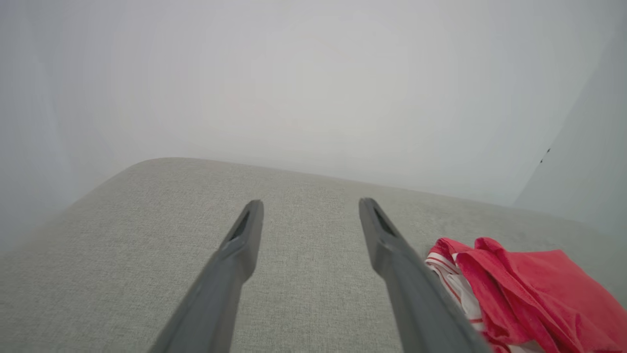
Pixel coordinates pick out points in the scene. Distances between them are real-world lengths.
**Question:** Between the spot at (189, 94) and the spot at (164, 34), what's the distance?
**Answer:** ~5.2 in

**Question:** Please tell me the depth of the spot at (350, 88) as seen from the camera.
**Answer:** ~22.8 in

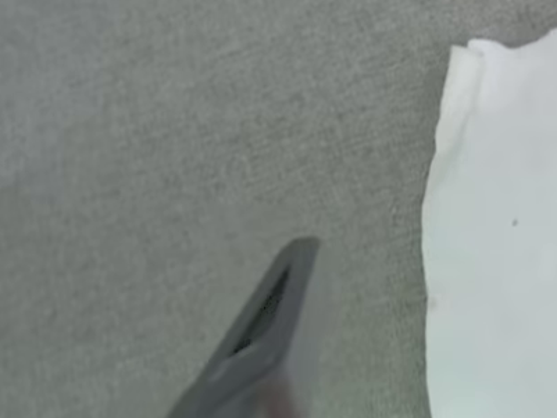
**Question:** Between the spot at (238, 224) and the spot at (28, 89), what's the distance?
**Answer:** ~3.8 in

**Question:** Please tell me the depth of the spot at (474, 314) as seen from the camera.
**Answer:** ~7.9 in

